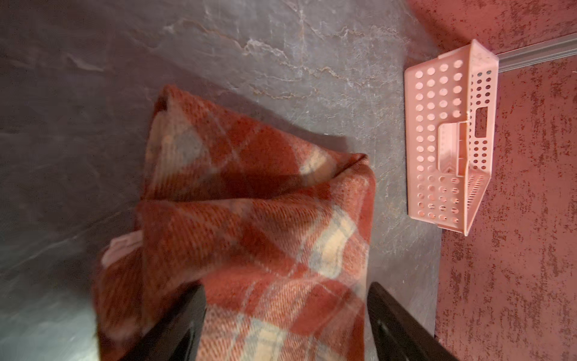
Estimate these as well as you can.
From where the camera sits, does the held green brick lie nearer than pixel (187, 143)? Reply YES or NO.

Can't see any held green brick

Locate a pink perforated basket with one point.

(446, 125)

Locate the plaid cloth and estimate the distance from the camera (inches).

(265, 218), 4.1 in

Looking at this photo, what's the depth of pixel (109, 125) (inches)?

3.8 in

